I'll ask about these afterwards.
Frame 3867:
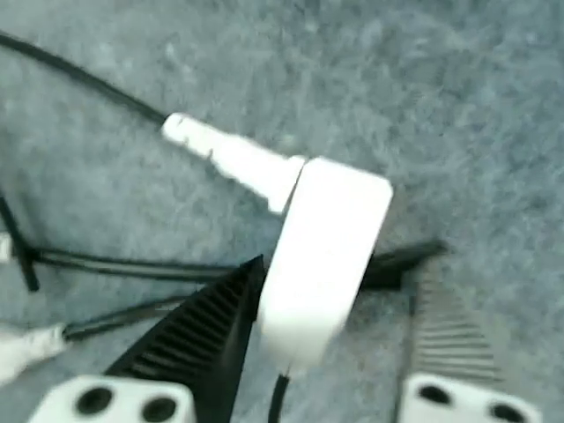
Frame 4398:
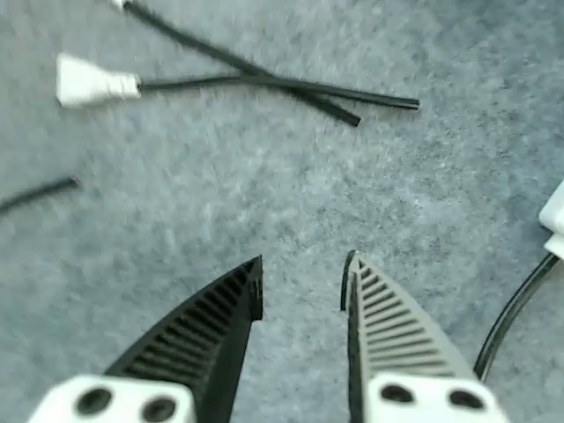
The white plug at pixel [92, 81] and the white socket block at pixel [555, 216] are 22cm apart.
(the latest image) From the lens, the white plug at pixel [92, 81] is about 20cm away.
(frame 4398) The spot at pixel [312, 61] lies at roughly 18cm from the camera.
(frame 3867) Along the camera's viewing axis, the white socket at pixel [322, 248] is 10cm out.
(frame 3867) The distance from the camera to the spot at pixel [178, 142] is 12cm.
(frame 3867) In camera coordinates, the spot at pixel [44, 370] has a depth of 15cm.
